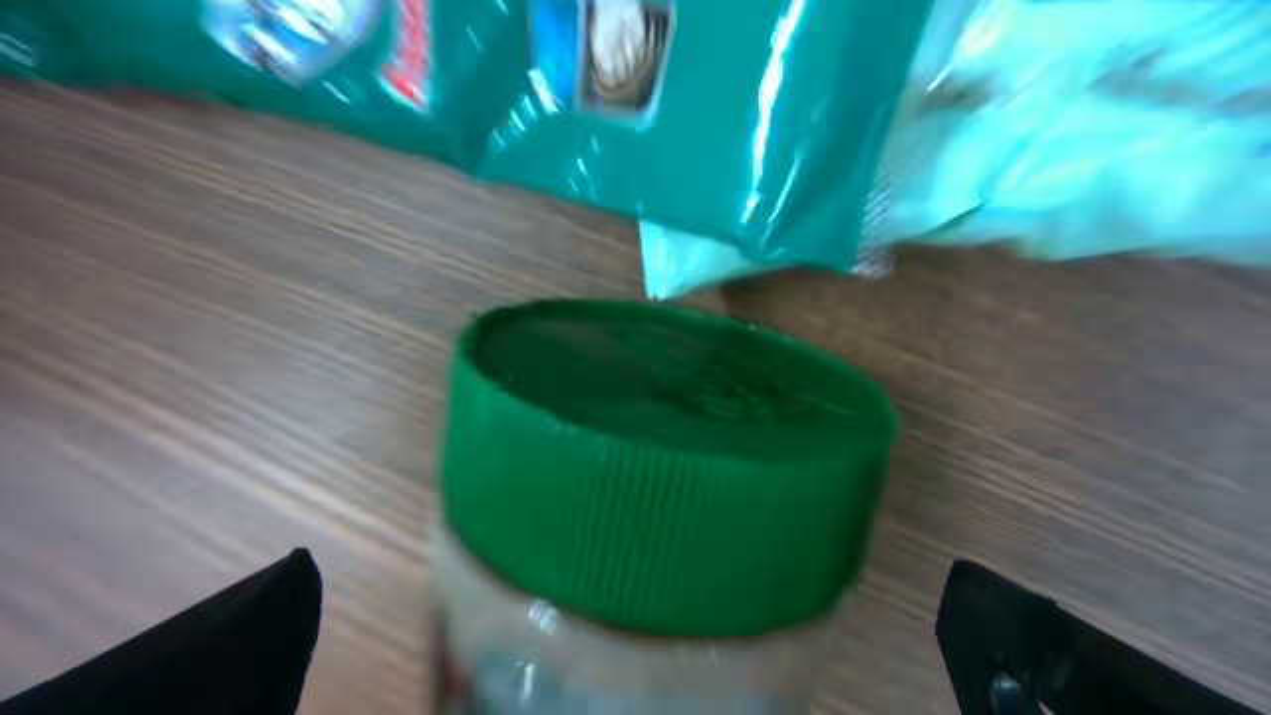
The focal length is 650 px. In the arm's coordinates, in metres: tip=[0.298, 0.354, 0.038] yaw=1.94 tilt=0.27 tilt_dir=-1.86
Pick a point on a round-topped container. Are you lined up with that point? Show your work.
Round-topped container: at (668, 439)
Going straight down, the gripper lands at: (627, 592)
Gap right in the picture ~ 0.008 m
Gap up in the picture ~ 0.031 m
Picture right, in the arm's axes = (cos(yaw), sin(yaw)) = (cos(1.94), sin(1.94)) = (-0.361, 0.933)
Picture up, in the arm's axes = (-sin(yaw), cos(yaw)) = (-0.933, -0.361)
Move = gap right * picture right + gap up * picture up = 0.008 * (-0.361, 0.933) + 0.031 * (-0.933, -0.361) = (-0.032, -0.004) m
Target = tip + move = (0.298, 0.354) + (-0.032, -0.004) = (0.266, 0.350) m
Distance to move = sqrt((-0.032)**2 + (-0.004)**2) = 0.032 m
Lined up (within 0.02 m)? 0.032 >= 0.02, so no
